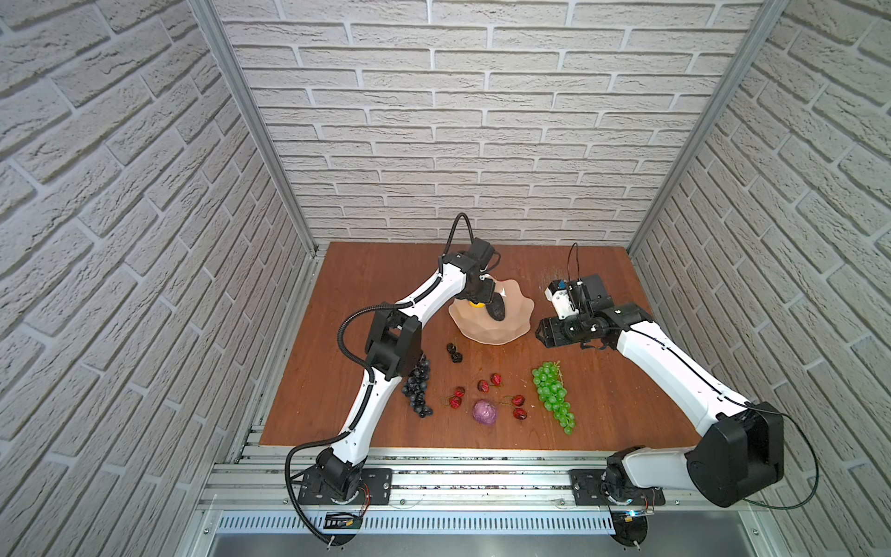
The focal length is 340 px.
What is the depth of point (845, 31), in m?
0.590
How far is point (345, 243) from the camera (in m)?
1.264
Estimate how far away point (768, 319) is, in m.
0.728
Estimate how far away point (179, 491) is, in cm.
67.4
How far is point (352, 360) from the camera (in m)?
0.598
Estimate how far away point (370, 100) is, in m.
0.883
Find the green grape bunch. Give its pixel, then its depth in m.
(548, 378), 0.884 m
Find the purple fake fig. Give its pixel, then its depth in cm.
(485, 412), 81.9 cm
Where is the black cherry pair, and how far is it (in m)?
(455, 357), 0.941 m
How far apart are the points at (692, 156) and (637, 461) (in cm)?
85.0
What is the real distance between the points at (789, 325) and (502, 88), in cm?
82.9
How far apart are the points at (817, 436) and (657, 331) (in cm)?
41.5
